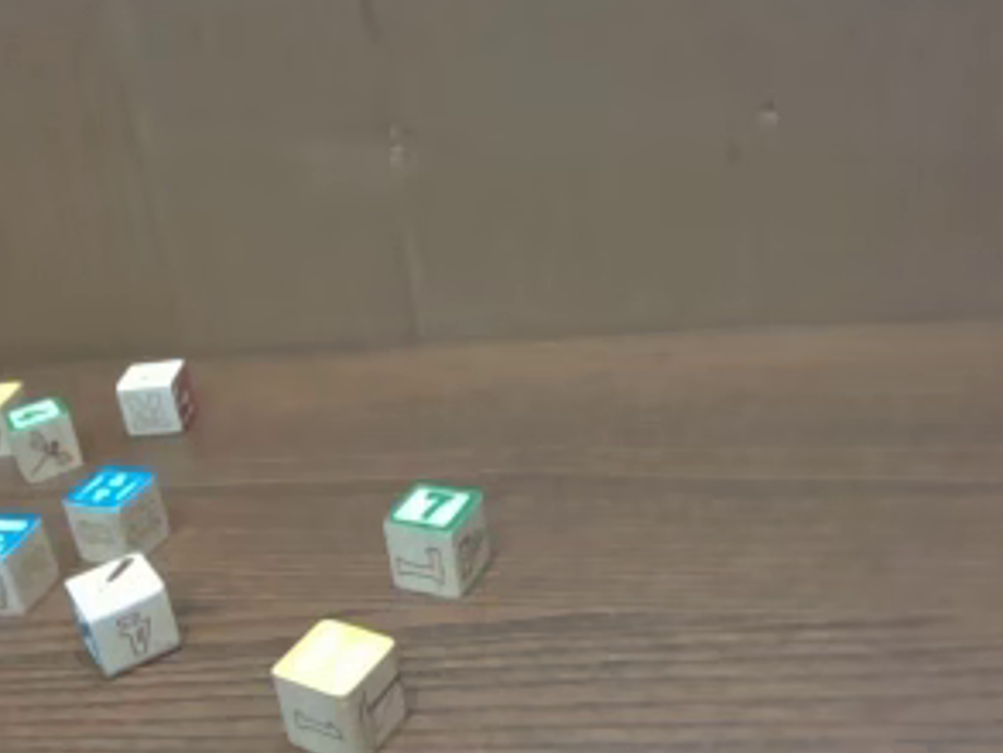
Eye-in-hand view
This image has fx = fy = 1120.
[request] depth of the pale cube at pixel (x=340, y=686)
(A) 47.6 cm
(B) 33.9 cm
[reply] (B)
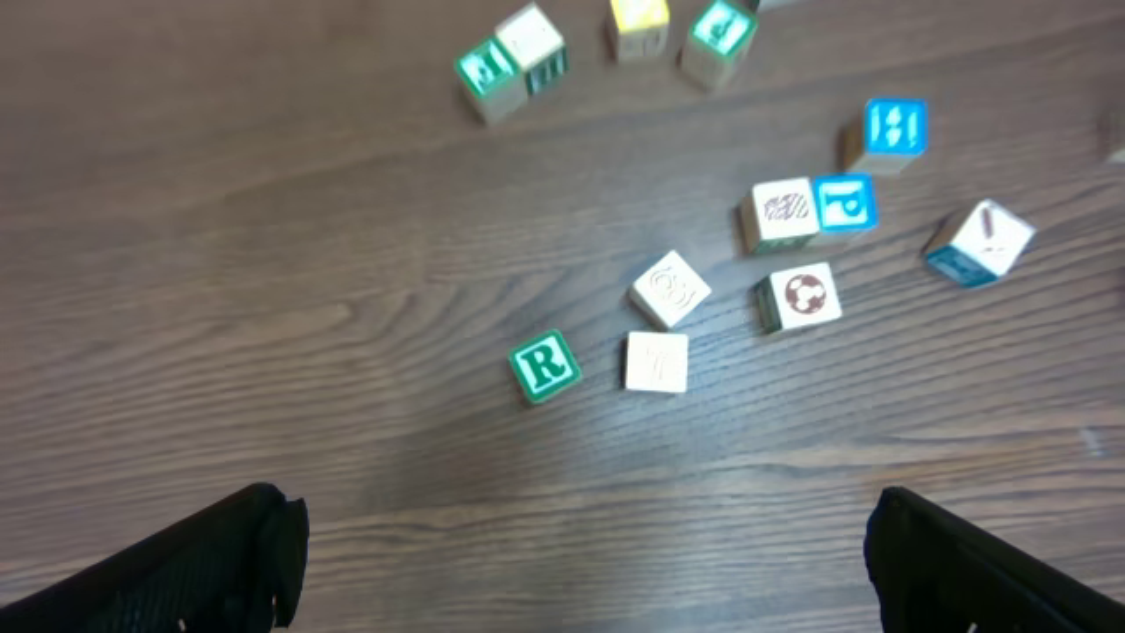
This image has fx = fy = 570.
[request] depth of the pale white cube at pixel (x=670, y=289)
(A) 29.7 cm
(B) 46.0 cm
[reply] (A)
